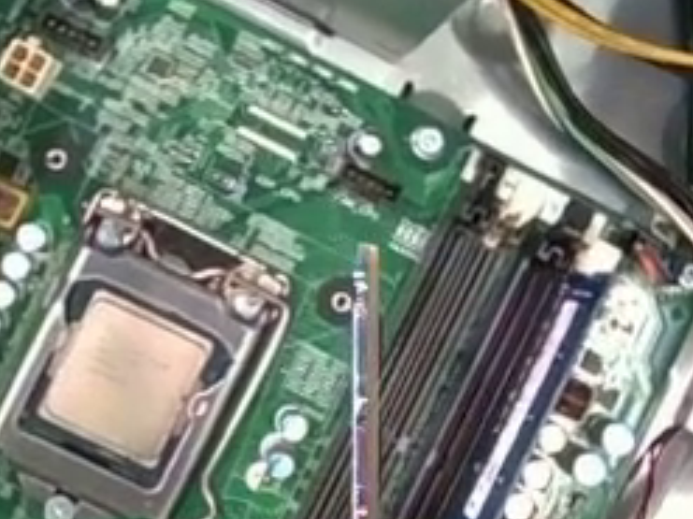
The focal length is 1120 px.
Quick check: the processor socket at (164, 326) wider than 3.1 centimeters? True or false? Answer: true
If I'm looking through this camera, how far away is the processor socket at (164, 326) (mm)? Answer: 258 millimeters
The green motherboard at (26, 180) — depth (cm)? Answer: 26.1 centimeters
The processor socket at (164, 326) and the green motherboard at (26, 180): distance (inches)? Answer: 1.9 inches
